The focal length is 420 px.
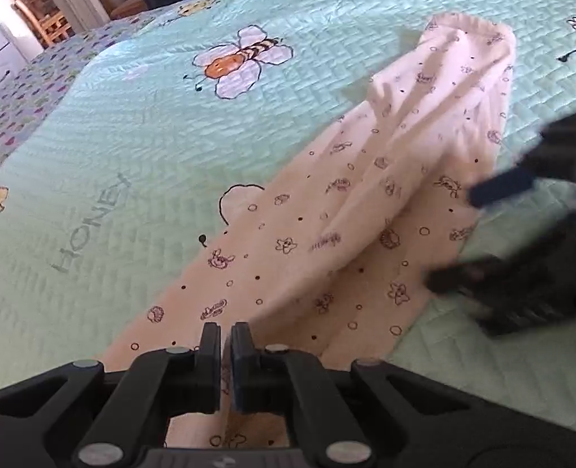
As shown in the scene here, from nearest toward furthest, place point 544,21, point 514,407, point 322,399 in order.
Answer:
point 322,399, point 514,407, point 544,21

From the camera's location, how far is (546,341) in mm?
179

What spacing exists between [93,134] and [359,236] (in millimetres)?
446

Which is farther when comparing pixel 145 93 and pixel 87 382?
pixel 145 93

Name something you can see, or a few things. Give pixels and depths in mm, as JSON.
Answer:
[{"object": "mint quilt", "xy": [117, 163], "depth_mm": 441}]

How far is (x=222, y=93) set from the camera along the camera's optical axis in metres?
0.460

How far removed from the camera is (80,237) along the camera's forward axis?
0.371m

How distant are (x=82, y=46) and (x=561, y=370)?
3.885 ft

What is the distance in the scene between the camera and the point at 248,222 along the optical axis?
29.3 centimetres

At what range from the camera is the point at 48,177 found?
0.493m

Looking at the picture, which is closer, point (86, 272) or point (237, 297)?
point (237, 297)

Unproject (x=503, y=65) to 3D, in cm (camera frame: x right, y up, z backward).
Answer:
(19.2, 14.2, -31.1)

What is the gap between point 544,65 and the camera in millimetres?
304

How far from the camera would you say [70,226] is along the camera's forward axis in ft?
1.289

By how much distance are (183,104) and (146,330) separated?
301mm

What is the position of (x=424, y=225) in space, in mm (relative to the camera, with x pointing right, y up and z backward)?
(82, 5, -242)

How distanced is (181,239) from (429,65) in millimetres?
260

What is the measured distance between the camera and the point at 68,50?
1007 millimetres
